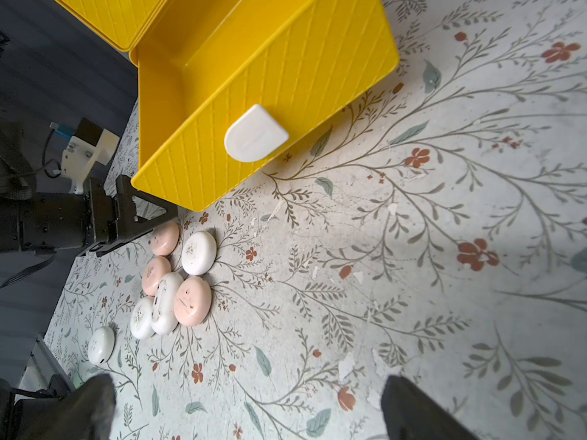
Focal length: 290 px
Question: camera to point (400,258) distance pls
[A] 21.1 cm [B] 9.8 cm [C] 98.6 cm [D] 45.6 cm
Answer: A

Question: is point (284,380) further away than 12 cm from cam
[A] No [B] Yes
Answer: B

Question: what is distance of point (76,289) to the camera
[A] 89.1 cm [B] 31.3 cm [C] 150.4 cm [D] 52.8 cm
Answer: D

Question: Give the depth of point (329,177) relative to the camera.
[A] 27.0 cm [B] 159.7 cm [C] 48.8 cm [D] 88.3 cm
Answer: A

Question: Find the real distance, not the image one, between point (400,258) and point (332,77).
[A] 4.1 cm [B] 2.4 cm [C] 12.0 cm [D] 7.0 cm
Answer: C

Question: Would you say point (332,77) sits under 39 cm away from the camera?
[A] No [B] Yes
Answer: B

